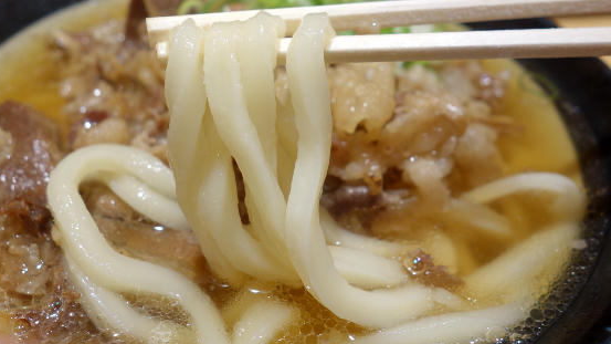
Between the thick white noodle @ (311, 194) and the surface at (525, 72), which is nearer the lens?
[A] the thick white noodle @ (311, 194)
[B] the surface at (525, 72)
A

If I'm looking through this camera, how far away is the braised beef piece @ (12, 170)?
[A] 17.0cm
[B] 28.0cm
A

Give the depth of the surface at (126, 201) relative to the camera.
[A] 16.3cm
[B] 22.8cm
A

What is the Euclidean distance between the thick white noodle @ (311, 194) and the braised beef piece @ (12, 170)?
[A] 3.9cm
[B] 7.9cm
B

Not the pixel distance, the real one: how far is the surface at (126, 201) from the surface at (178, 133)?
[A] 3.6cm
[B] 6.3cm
A

